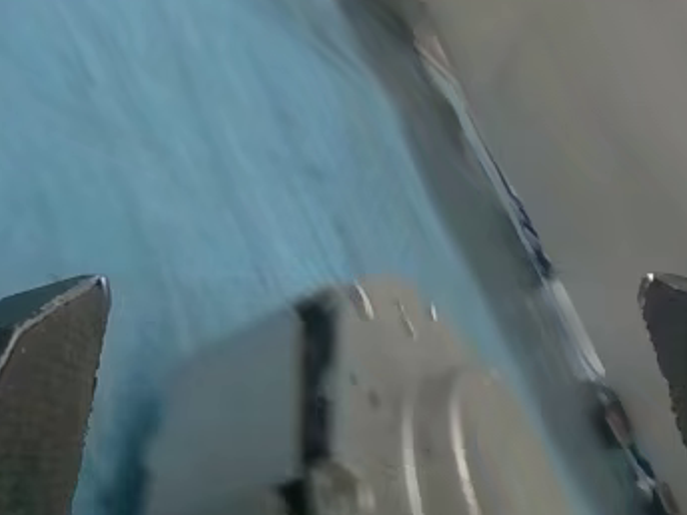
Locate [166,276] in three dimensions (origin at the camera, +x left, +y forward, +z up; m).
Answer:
(0.037, 0.163, -0.004)

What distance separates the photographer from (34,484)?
0.254ft

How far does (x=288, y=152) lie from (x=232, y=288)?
103 mm

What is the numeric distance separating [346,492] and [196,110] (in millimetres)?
152

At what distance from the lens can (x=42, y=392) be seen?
0.267 ft

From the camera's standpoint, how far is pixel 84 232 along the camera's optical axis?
14.3cm

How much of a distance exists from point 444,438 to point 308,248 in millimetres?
151

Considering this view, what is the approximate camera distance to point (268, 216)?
233 mm

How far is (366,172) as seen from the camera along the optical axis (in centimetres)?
37.0

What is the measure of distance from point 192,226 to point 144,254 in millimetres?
27

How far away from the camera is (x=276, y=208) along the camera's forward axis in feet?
0.792

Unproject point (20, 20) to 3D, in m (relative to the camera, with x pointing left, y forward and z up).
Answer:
(0.067, 0.158, 0.050)

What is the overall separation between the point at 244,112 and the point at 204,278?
97 millimetres

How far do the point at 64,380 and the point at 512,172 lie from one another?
2.127 ft

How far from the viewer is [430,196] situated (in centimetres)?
46.3

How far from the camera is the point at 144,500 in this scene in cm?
11.3

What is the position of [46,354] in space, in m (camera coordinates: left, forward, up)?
(0.032, 0.083, -0.011)

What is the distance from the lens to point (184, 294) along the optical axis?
0.165 m
